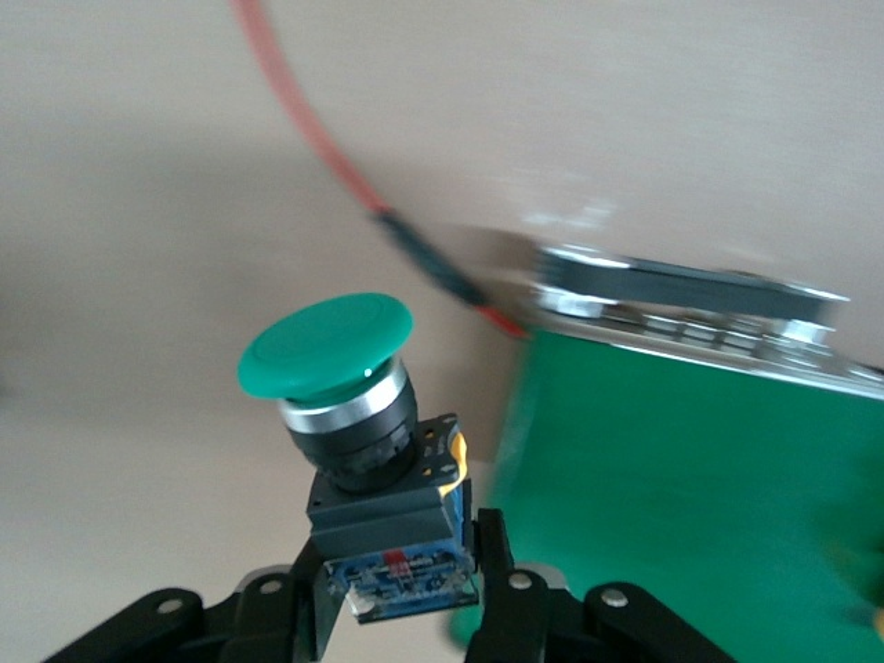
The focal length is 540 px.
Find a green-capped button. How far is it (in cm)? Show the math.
Location: (326, 348)
Opposite edges: (248, 391), (407, 311)
Apparent span = √((407 - 248)² + (391 - 311)²) = 178 px
Actual span ≈ 3.6 cm
Distance = focal length · actual span / apparent span = 540 · 3.6 / 178 = 10.9 cm
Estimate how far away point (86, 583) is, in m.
0.31
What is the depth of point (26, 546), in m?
0.30
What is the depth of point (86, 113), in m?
0.22
